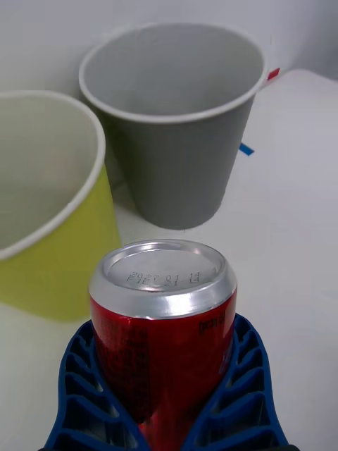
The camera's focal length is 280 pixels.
Is a finger opening of 40 centimetres wide enough for the gray bin near (176, 123)?
A: Yes B: No
=> A: Yes
Seen from the wrist camera, is moving the light green bin near (48, 211) toward the gray bin near (176, 123) a move to the right or to the left?
A: left B: right
=> B: right
hey, quick one: if someone slid the gray bin near (176, 123) over to the light green bin near (48, 211), would it be getting closer to the camera or farther from it?
A: farther B: closer
=> A: farther
In the image, is the light green bin near (48, 211) down or up with respect to the gray bin near (176, 123)?
A: down B: up
=> A: down
